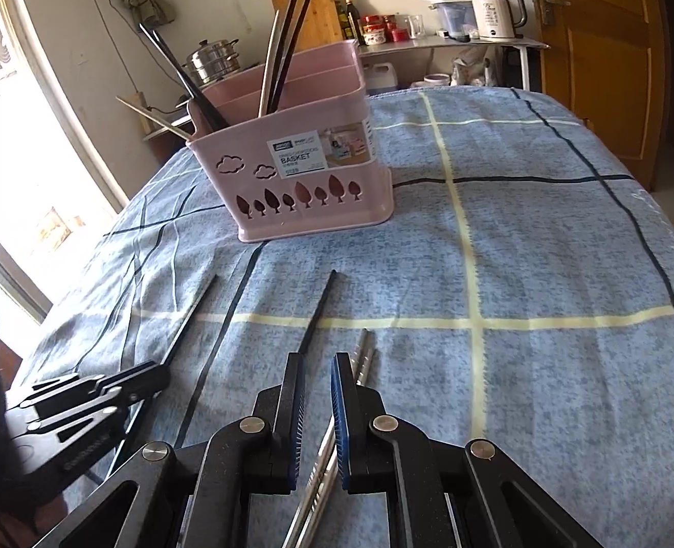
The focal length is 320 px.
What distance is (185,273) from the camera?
27.5 centimetres

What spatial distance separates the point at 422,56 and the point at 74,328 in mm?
1678

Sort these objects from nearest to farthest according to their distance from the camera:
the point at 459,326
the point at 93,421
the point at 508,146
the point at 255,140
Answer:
the point at 93,421 < the point at 459,326 < the point at 255,140 < the point at 508,146

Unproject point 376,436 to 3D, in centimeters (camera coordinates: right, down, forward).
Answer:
(1.1, 4.2, 7.4)

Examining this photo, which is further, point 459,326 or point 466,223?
point 466,223

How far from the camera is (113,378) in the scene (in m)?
0.168

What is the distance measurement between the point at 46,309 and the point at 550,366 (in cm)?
150.2

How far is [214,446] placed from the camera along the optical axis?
0.213 ft

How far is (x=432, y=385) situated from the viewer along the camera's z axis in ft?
0.496

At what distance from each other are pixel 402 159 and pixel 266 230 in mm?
160

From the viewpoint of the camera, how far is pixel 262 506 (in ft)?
0.412

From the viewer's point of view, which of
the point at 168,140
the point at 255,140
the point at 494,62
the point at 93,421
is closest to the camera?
the point at 93,421

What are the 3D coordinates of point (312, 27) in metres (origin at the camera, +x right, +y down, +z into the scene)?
(-0.092, -1.189, 1.173)

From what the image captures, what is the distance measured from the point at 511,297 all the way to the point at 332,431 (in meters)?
0.130

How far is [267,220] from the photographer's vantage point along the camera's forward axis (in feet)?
0.896

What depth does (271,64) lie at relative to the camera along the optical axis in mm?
177

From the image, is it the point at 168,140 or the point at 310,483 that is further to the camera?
the point at 168,140

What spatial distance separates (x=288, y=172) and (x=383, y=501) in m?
0.226

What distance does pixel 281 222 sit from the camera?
0.273 metres

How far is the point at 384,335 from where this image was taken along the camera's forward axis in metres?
0.179

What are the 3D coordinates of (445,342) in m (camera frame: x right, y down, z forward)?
(0.061, 0.037, 0.166)

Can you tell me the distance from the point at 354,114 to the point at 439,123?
0.227m

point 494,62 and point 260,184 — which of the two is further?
point 494,62
